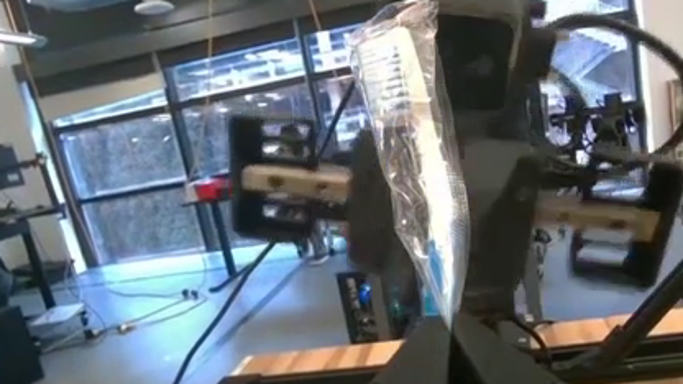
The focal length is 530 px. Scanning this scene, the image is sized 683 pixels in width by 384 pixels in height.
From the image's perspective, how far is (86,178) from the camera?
5.418 meters

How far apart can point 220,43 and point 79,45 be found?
137.9 centimetres

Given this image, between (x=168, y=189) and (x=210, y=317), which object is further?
(x=168, y=189)

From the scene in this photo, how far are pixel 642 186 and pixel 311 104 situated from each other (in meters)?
4.628

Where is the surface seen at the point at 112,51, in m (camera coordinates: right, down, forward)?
(-2.048, -1.255, 5.175)

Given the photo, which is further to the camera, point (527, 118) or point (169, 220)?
point (169, 220)

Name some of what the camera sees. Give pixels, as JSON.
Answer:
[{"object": "clear wrapper", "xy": [414, 181]}]

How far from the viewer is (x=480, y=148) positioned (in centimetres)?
19.5

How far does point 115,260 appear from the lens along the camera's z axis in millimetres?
5468

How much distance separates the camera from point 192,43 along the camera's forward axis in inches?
196.06

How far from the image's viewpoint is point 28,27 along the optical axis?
5.379m

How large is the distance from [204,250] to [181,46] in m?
1.828

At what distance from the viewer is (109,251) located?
18.023ft

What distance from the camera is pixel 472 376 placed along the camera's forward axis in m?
0.079

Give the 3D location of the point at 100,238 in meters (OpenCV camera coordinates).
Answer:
(-2.350, 0.475, 5.500)

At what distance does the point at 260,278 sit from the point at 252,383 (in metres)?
3.874

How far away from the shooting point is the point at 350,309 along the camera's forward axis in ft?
8.500

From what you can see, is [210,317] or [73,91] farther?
[73,91]
